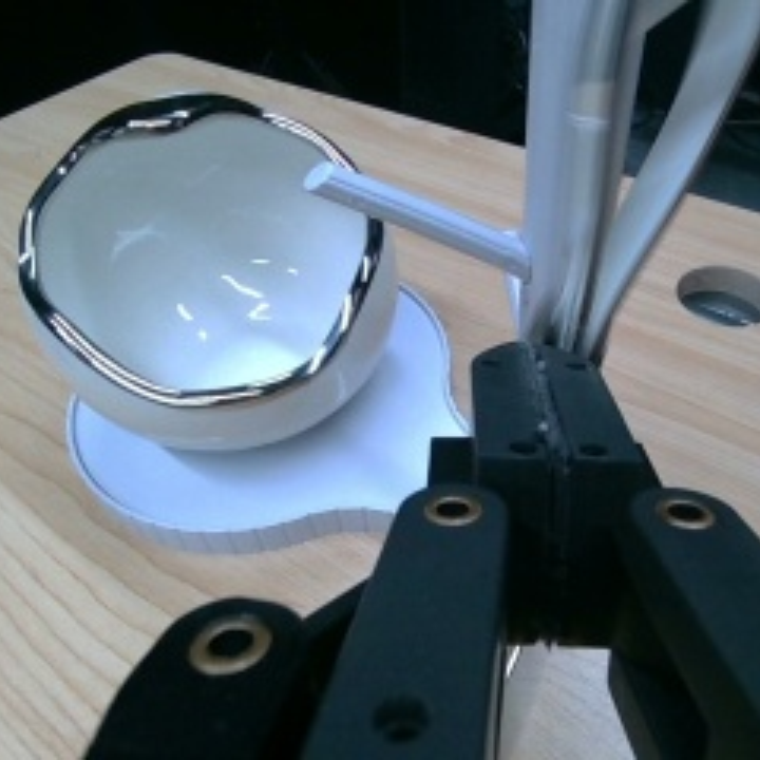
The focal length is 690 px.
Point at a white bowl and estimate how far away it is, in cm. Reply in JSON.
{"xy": [207, 280], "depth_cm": 29.9}
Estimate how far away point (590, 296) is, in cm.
13.2
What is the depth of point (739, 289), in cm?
37.2
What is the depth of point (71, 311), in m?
0.24
